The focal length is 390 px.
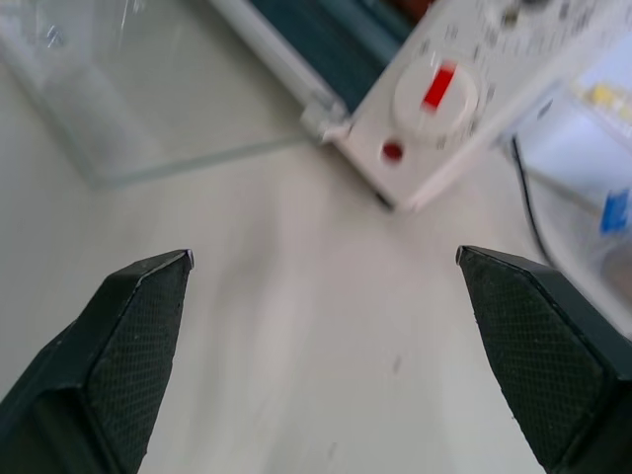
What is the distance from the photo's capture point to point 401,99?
21.9 cm

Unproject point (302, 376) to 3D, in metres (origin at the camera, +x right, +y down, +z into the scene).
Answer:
(-0.004, 0.063, 0.175)

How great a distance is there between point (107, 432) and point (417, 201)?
20.8 cm

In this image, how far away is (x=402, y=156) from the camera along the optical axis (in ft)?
0.762

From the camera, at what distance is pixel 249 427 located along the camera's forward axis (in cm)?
15.2

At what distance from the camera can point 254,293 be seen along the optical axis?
0.191m

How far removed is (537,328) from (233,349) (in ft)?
0.422

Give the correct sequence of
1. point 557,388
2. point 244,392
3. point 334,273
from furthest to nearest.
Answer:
point 334,273 > point 244,392 > point 557,388

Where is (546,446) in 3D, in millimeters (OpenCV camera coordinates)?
(41, 37, 67)

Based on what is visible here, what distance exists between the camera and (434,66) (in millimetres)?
207

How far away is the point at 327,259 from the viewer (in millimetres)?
228

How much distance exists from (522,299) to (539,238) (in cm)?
30.5

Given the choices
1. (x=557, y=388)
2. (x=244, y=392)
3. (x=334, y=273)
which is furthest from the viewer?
(x=334, y=273)

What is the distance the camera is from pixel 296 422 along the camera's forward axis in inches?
6.34

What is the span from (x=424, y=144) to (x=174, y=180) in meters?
0.140

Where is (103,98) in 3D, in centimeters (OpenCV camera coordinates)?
(-12.2, -8.1, 22.6)

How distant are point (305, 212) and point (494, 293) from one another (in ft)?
0.544

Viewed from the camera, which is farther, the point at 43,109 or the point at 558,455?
the point at 43,109

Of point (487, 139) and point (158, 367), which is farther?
point (487, 139)

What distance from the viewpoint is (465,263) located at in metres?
0.103

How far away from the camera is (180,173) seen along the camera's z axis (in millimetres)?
216

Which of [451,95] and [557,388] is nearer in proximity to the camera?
[557,388]

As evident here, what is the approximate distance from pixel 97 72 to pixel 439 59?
204mm
